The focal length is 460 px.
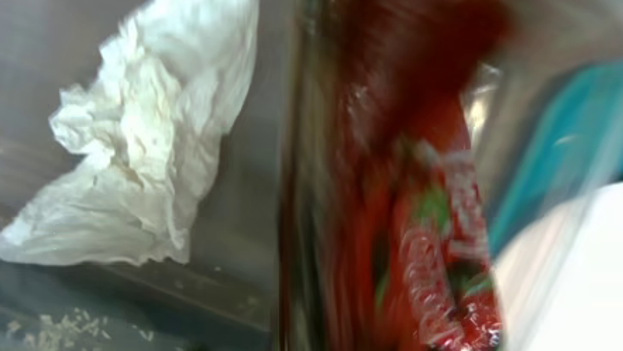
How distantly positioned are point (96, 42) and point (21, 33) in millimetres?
41

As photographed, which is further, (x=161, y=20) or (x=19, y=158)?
(x=19, y=158)

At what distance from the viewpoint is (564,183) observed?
249 millimetres

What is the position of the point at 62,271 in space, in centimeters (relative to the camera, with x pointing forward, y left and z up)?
(26.7, 14.6, -5.7)

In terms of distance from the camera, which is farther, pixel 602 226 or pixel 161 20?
pixel 602 226

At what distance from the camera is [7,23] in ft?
0.83

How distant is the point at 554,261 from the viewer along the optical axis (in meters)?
0.25

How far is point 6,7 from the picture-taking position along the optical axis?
0.828ft

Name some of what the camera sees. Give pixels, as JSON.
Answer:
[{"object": "wrapper", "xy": [432, 271]}]

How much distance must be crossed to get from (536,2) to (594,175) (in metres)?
0.10

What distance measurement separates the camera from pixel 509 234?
0.25 metres

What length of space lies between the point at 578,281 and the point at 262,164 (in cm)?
19.0

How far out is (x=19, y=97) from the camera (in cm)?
25.8

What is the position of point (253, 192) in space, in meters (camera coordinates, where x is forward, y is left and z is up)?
(0.259, 0.033, -0.010)

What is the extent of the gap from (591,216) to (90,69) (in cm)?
28.2

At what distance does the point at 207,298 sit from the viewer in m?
0.27

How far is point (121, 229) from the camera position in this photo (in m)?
0.23

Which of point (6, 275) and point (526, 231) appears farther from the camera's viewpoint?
point (6, 275)
